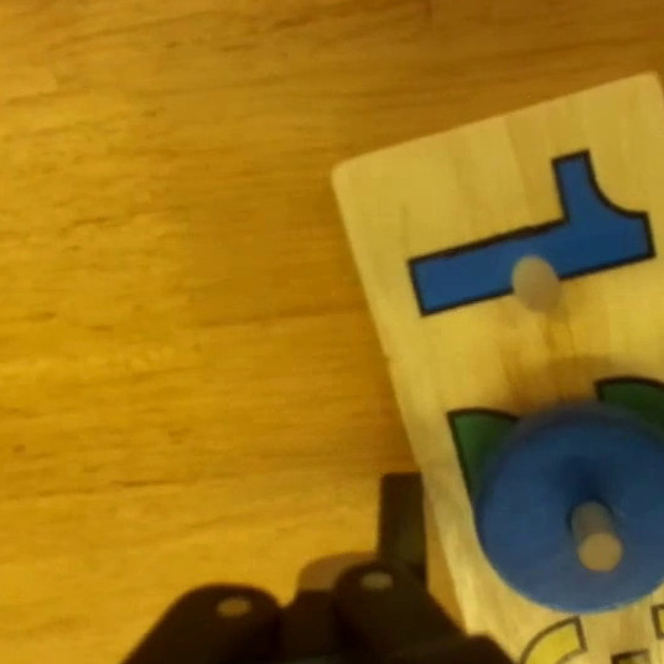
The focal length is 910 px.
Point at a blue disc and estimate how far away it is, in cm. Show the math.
Pixel: (585, 454)
Opposite edges: (523, 594), (650, 425)
Apparent span = √((650 - 523)² + (594 - 425)²) = 211 px
Actual span ≈ 3.6 cm
Depth = focal length · actual span / apparent span = 910 · 3.6 / 211 = 15.5 cm
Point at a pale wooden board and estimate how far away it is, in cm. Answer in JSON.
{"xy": [446, 191], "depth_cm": 15.2}
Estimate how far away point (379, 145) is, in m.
0.154
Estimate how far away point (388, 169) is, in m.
0.152
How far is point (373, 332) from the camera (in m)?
0.166
